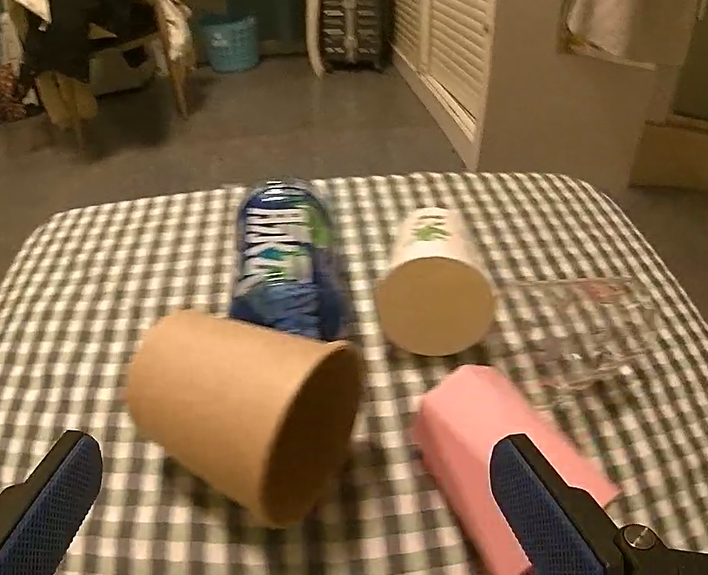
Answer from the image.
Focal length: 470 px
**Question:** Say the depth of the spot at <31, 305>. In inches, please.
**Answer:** 12.0 inches.

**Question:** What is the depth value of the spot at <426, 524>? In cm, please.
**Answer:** 20.9 centimetres.

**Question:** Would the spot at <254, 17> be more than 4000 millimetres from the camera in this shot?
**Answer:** No.

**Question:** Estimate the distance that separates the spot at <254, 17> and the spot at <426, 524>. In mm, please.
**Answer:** 2516 millimetres.

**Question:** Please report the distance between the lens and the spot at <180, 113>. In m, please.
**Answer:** 1.871 metres.

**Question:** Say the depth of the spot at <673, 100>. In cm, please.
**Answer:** 126.2 centimetres.

